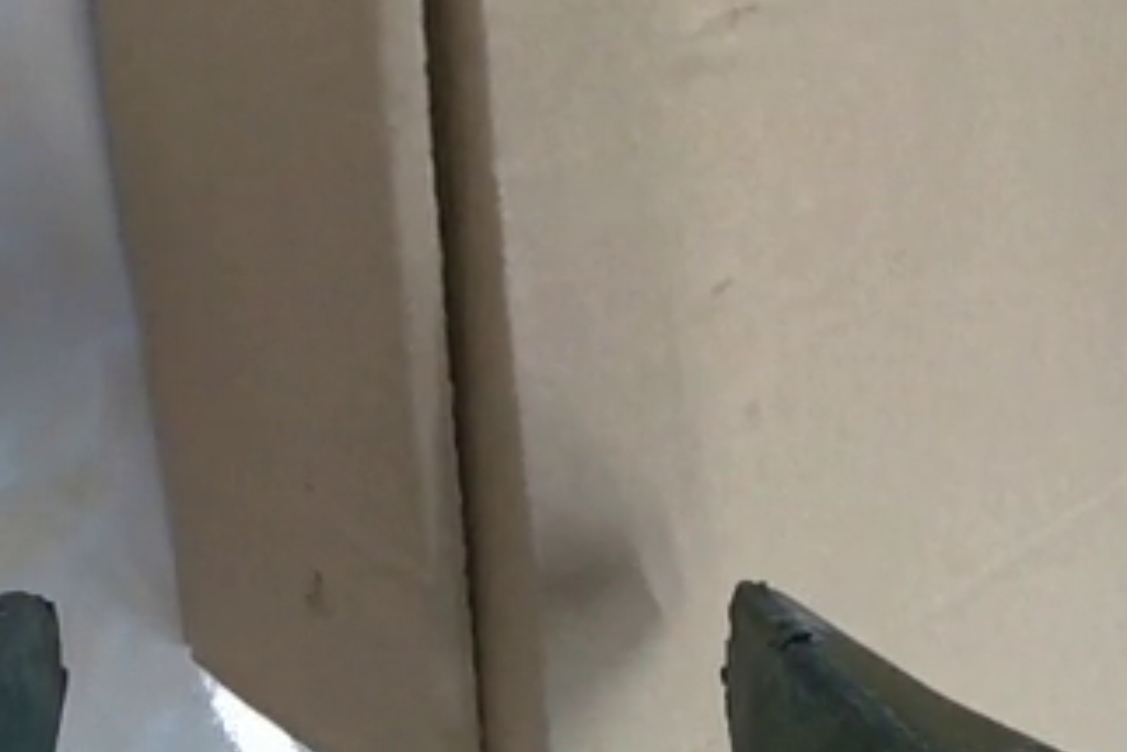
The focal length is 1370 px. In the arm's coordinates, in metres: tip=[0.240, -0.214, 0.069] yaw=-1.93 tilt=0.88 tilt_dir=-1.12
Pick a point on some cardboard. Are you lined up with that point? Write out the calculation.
Cardboard: pixel (887, 29)
Spot straight below the gripper: (387, 625)
Gap right in the picture ≈ 0.072 m
Gap up in the picture ≈ 0.062 m
Picture right, in the arm's axes = (cos(yaw), sin(yaw)) = (cos(-1.93), sin(-1.93)) = (-0.352, -0.936)
Picture up, in the arm's axes = (-sin(yaw), cos(yaw)) = (0.936, -0.352)
Move = gap right * picture right + gap up * picture up = 0.072 * (-0.352, -0.936) + 0.062 * (0.936, -0.352) = (0.033, -0.089) m
Target = tip + move = (0.240, -0.214) + (0.033, -0.089) = (0.273, -0.303) m
Distance to move = sqrt(0.033^2 + (-0.089)^2) = 0.095 m
Lined up (within 0.02 m)? 0.095 >= 0.02, so no
